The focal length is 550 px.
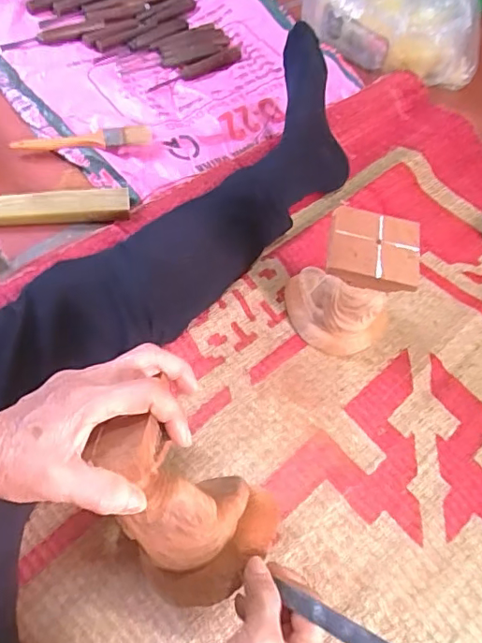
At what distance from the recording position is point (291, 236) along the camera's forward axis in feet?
2.19

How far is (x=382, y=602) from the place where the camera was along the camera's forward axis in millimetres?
490

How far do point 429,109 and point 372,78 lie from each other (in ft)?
0.35

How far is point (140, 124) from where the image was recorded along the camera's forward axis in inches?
28.89

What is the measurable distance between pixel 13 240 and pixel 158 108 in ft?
0.92

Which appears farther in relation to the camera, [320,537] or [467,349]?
[467,349]

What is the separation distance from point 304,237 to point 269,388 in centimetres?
19.7

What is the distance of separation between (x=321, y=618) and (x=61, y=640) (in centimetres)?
21.8

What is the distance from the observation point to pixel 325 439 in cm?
55.5

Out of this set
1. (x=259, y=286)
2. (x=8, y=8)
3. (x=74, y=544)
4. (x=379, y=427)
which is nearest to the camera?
(x=74, y=544)

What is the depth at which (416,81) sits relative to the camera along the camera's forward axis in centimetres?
81.6

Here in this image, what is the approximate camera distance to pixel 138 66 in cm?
80.1

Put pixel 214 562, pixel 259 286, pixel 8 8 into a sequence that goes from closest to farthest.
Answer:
pixel 214 562
pixel 259 286
pixel 8 8

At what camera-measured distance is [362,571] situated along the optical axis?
0.50 m

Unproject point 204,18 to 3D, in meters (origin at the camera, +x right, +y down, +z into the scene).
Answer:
(-0.060, -0.500, 0.872)

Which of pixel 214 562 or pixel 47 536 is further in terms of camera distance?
pixel 47 536

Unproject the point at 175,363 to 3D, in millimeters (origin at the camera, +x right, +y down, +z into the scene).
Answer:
(-45, 28, 375)

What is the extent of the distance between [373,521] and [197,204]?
36.7 cm

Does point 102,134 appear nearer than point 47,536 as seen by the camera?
No

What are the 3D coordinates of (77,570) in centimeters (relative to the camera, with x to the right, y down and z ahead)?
(-14.0, 21.1, 47.7)

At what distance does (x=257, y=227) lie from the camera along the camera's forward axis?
1.982 ft

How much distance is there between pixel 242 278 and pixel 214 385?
0.13 m

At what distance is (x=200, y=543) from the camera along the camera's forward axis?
0.40 m
